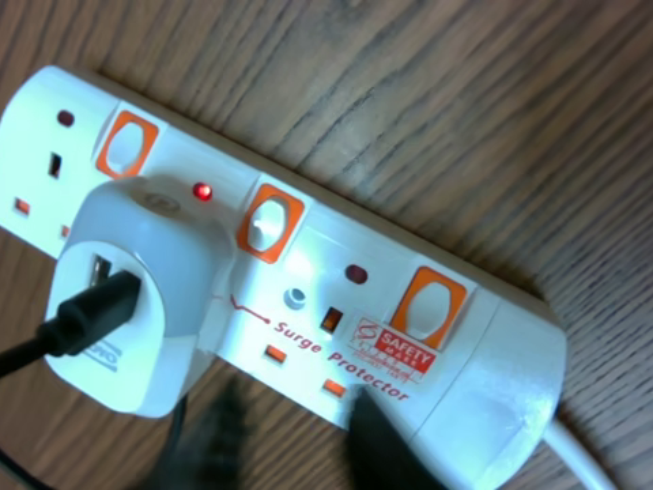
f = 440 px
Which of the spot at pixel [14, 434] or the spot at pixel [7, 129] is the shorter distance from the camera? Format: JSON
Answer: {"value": "spot at pixel [7, 129]"}
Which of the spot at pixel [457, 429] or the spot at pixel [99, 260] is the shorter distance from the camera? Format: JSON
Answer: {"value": "spot at pixel [99, 260]"}
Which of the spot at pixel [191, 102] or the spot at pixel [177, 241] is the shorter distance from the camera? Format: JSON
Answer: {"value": "spot at pixel [177, 241]"}
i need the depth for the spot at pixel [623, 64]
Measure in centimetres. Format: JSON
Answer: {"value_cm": 12.3}
